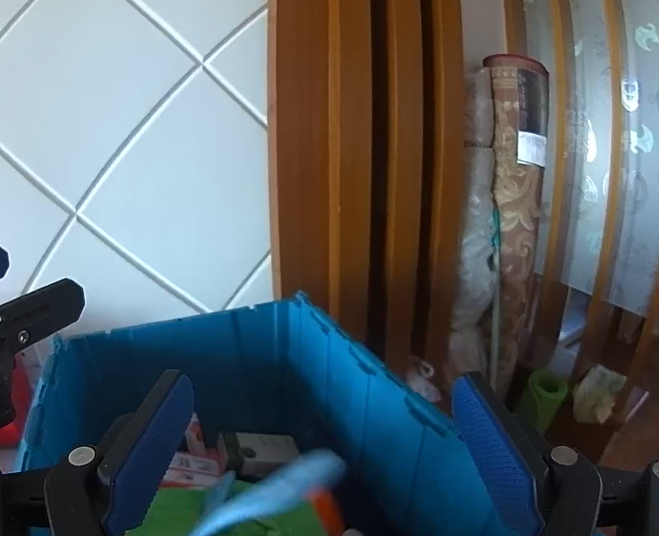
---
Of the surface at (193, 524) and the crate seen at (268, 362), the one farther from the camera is the crate seen at (268, 362).
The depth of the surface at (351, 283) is 87 cm.
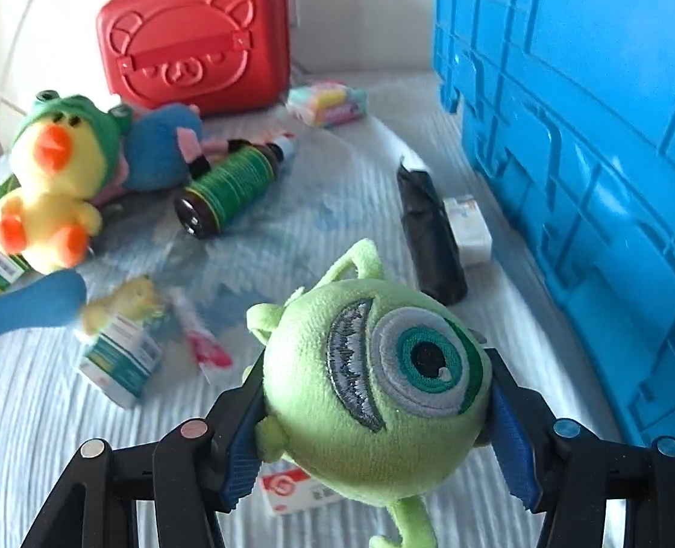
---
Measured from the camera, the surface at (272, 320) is 10 cm away.
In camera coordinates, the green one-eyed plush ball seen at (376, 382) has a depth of 8 cm.
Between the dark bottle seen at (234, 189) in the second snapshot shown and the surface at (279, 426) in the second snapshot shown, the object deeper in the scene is the dark bottle seen at (234, 189) in the second snapshot shown.
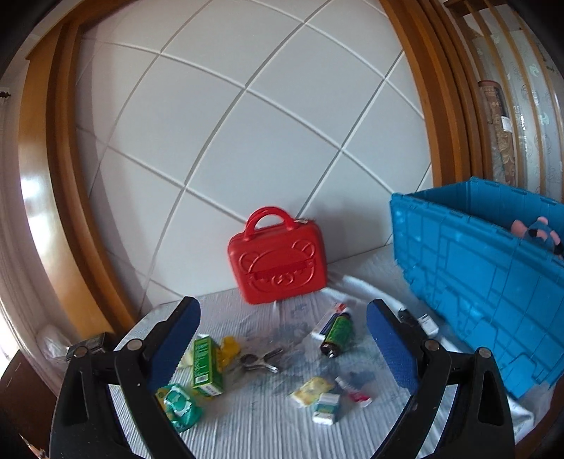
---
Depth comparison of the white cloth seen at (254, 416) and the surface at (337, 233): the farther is the surface at (337, 233).
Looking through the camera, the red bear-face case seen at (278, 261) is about 63 cm away.
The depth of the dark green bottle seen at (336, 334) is 45 cm.
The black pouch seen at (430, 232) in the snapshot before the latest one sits 30 cm from the camera.
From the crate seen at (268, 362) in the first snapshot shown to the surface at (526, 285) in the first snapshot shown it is 85 cm.
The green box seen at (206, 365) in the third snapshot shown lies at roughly 40 cm from the camera.
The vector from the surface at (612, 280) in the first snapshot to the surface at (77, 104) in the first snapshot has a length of 153 cm.
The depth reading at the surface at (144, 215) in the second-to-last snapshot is 37 cm.
